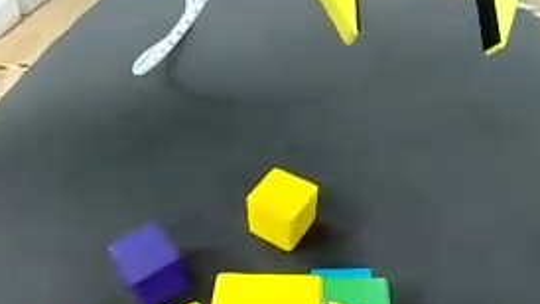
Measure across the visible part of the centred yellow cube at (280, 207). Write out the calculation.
Actual size ≈ 4.0 cm
Edge pixels: (265, 239), (296, 177)
Apparent size = √((296 − 265)² + (239 − 177)²) = 69 px
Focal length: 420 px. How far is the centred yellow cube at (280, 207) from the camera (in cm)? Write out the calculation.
Depth = focal length × actual size ÷ apparent size = 420 × 4.0 ÷ 69 = 24.3 cm
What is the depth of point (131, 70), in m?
0.397
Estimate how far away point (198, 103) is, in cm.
35.0
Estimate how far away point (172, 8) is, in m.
0.510
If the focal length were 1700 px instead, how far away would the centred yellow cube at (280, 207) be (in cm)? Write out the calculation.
Depth = focal length × actual size ÷ apparent size = 1700 × 4.0 ÷ 69 = 98.6 cm
